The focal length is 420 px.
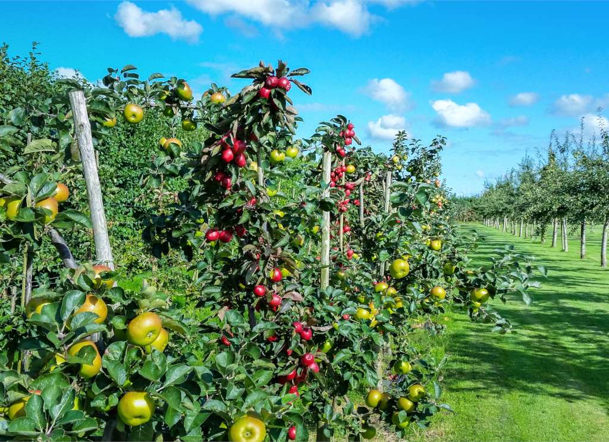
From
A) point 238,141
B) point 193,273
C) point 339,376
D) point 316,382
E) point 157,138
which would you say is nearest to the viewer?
point 238,141

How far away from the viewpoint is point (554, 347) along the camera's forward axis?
7.79m

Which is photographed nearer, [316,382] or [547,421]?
[316,382]

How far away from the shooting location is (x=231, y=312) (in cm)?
189

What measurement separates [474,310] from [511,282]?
1.45ft

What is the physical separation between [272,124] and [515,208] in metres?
29.8

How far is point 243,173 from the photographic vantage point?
7.27 feet

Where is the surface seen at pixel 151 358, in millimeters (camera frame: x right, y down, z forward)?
(-446, 400, 1229)

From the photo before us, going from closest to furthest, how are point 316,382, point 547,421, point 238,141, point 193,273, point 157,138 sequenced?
point 238,141, point 316,382, point 547,421, point 193,273, point 157,138

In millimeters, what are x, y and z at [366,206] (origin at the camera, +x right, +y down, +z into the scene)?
(1007, -233, 6895)

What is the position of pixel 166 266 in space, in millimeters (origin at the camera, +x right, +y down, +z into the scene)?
(-2569, 840, 7832)

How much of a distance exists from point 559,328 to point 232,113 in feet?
30.8

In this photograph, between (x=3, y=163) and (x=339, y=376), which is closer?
(x=339, y=376)

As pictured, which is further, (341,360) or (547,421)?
(547,421)

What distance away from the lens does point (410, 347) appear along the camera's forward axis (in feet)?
12.3

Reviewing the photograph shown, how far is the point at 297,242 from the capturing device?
2609mm

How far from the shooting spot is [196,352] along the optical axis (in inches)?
213

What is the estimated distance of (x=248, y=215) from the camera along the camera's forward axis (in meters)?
2.14

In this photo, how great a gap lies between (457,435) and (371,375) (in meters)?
2.58

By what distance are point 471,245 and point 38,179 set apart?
349 centimetres

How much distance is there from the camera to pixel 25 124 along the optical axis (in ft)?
12.7

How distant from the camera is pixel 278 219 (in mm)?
2549

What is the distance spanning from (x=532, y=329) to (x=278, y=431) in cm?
909
